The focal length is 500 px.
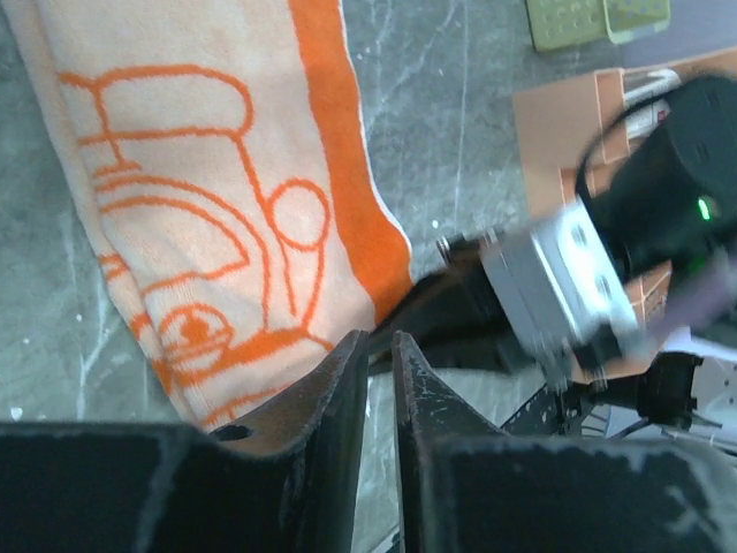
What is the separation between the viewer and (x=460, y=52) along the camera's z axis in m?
0.442

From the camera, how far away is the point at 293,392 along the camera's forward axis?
9.6cm

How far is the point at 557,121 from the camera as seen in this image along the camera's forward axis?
18.62 inches

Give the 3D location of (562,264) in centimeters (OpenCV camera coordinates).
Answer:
(6.5, -0.4, 16.3)

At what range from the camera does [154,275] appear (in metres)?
0.249

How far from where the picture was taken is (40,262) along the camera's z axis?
9.39 inches

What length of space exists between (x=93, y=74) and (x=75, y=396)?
152 mm

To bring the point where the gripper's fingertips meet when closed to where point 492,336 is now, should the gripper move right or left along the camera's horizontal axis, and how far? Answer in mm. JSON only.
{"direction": "right", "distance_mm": 54}

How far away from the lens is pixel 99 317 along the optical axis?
0.255 metres

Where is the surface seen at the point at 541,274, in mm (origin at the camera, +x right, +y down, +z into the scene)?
(60, -1, 167)

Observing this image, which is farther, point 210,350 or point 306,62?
point 306,62

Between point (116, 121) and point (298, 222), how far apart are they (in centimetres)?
10.9

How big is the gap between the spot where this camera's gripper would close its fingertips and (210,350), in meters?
0.136

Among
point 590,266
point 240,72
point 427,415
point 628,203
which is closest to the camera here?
point 427,415

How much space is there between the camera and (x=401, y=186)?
398 mm

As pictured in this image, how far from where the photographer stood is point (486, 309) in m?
0.222

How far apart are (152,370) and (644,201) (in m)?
0.256

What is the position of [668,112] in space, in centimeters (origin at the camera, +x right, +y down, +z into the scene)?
(12.1, -6.6, 19.2)

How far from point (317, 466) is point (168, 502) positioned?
0.039m

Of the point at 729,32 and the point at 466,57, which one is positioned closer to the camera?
the point at 466,57

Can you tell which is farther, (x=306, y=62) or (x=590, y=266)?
(x=306, y=62)

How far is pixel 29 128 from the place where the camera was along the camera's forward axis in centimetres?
23.5

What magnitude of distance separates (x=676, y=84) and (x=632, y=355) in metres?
0.117

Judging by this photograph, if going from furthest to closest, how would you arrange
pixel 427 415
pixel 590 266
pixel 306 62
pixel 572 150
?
1. pixel 572 150
2. pixel 306 62
3. pixel 590 266
4. pixel 427 415

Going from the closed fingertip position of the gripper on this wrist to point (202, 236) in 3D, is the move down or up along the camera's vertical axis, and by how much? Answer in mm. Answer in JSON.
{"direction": "up", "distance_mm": 39}

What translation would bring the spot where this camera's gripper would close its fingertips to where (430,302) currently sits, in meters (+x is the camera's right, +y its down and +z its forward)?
(0.028, -0.005, 0.100)

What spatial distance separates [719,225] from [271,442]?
203 millimetres
